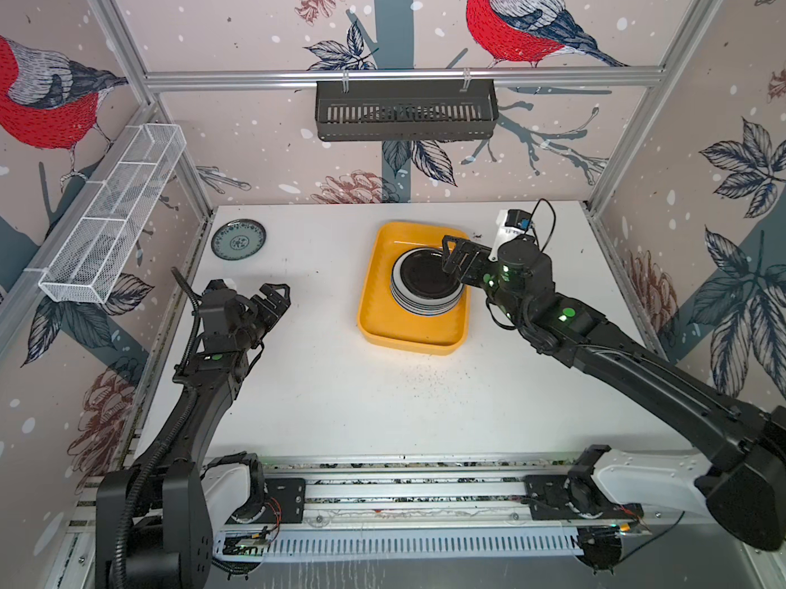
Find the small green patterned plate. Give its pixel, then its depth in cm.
(239, 238), 115.0 cm
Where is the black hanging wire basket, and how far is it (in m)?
(346, 110), 0.953 m
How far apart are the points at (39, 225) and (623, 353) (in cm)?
92.0
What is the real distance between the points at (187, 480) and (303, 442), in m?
0.453
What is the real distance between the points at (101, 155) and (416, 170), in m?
0.759
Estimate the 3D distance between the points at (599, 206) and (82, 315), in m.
1.338
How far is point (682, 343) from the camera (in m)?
0.917
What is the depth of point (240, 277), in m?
1.103
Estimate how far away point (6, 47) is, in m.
0.630
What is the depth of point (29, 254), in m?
0.661
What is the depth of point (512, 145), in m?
1.119
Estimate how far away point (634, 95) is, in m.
0.997
